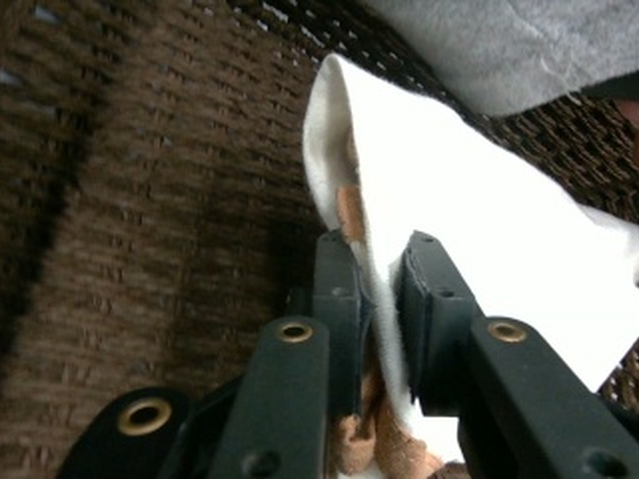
[request] Please tell me the depth of the white cloth at x=472, y=230 as seen from the camera. I need it in meters. Digits only.
[reply] 0.165
[request] What's the camera's distance to the spot at x=140, y=332 (meters)? Digits only.
[reply] 0.165
[request] How far back from the lens is the spot at x=334, y=284 (meters)? Digits only.
[reply] 0.082
[request] Where along the depth axis is the spot at x=124, y=320, counting from the camera (meters)? Digits only.
[reply] 0.163
[request] Need depth of the spot at x=224, y=202 from the camera. I need it in meters. Digits only.
[reply] 0.197
[request] Checking: how far is the spot at x=36, y=154 from my camera right now (meters)? Digits only.
[reply] 0.163
[request] Let me know whether the spot at x=256, y=196 is farther from the camera than 0.51 meters.
[reply] No
